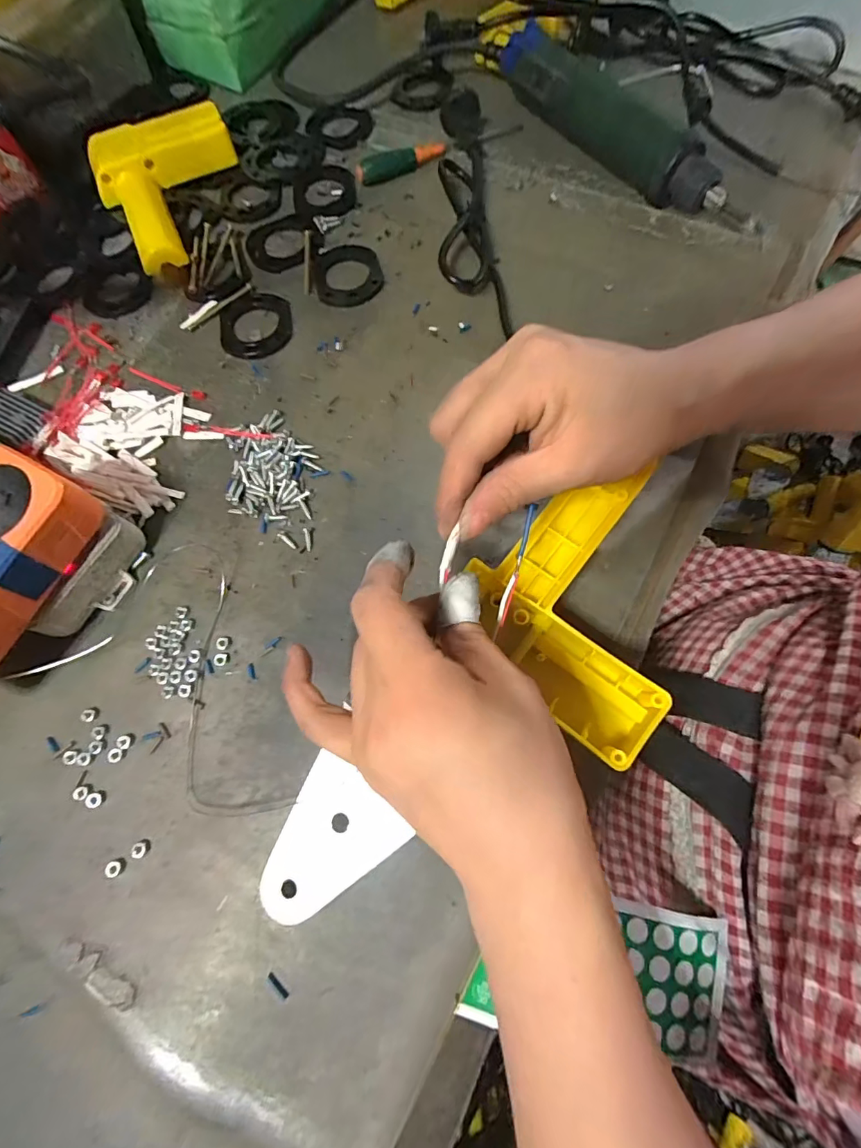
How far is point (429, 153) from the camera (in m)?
0.384
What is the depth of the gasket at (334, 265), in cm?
35.6
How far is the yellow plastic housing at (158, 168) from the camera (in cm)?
37.4
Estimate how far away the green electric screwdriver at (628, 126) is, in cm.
36.9
